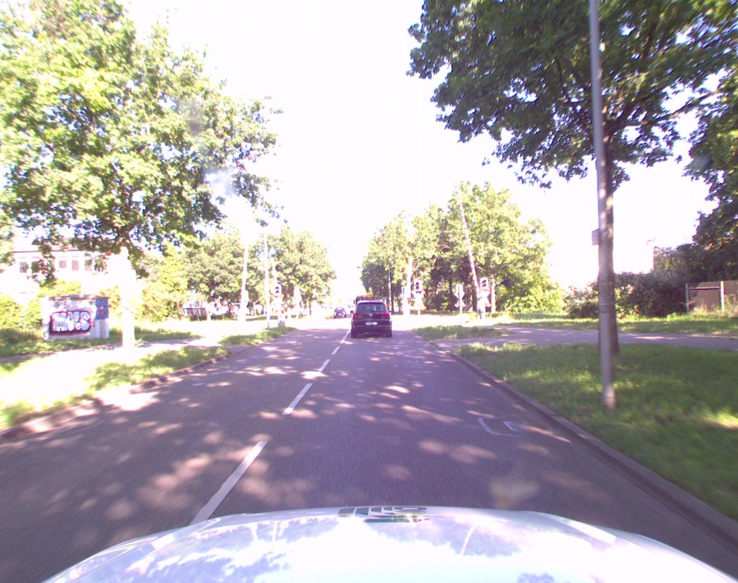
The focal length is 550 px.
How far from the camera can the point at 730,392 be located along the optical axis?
7.41 m

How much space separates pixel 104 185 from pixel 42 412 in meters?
9.87

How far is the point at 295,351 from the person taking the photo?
18376 mm

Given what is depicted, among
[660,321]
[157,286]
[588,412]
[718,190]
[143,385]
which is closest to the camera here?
[588,412]

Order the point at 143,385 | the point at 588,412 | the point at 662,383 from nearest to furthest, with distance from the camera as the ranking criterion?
the point at 588,412
the point at 662,383
the point at 143,385

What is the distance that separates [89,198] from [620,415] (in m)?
14.8

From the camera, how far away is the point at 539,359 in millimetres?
11460

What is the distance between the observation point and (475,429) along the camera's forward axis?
21.5 feet

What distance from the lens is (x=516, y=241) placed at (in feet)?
157

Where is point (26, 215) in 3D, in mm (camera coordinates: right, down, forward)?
(-9975, -2177, 16044)

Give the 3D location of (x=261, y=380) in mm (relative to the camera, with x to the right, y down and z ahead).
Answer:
(-2285, 1868, 11600)

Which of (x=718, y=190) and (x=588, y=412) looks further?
(x=718, y=190)

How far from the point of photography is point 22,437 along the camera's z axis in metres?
7.26

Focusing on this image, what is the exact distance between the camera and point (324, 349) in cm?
1878

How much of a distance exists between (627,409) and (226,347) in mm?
17395

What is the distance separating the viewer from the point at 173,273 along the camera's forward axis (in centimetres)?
4990

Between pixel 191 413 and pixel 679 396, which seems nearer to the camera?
pixel 679 396

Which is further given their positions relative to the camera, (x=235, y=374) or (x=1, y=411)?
(x=235, y=374)

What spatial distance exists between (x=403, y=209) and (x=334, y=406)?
158ft

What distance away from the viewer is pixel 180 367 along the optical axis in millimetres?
13919

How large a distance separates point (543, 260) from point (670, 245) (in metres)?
15.4

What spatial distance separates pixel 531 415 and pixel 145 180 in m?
12.5

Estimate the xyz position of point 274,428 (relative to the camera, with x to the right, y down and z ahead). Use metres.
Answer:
(-1.18, 1.69, 6.76)
